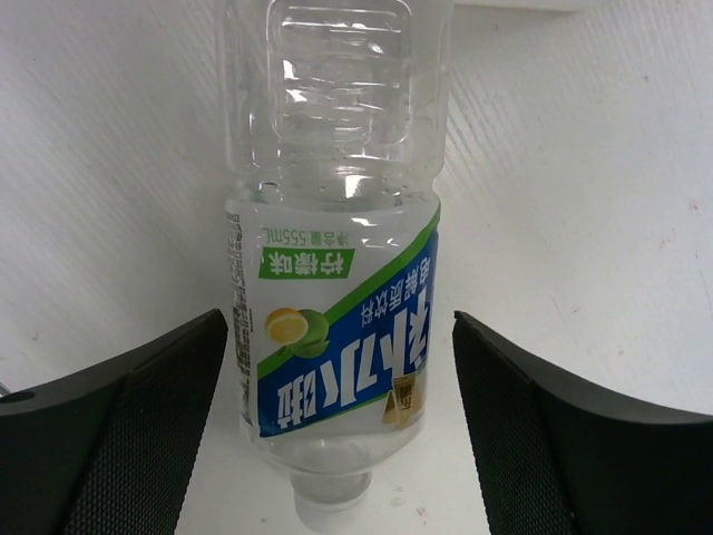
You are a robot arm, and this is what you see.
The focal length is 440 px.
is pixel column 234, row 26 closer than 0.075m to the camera no
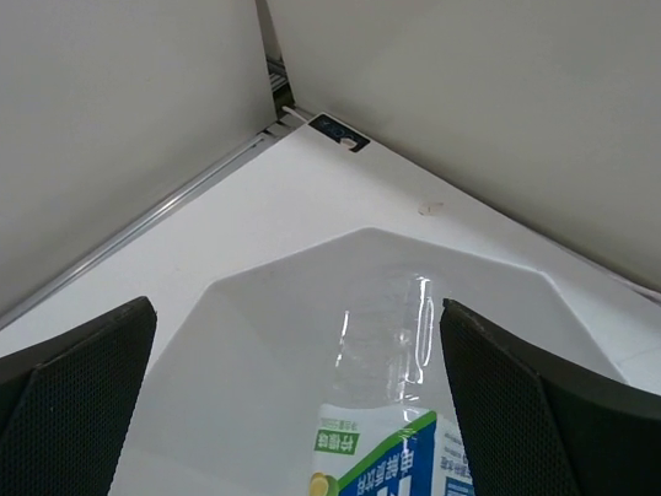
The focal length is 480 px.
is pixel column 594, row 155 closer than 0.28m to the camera no
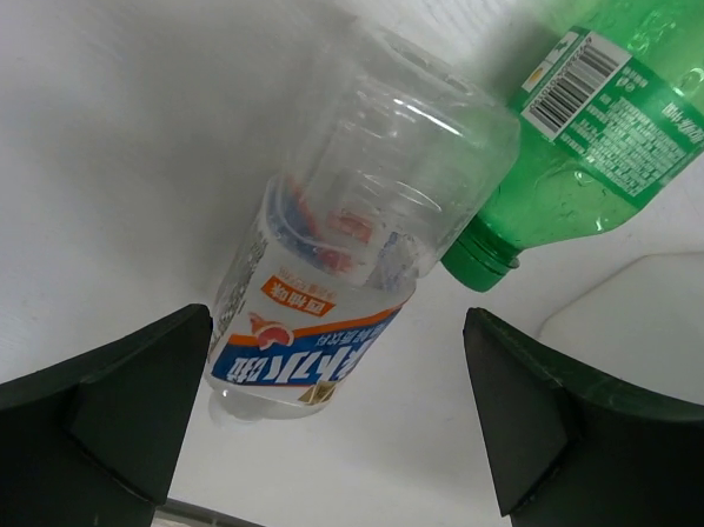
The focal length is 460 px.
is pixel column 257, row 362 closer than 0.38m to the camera yes
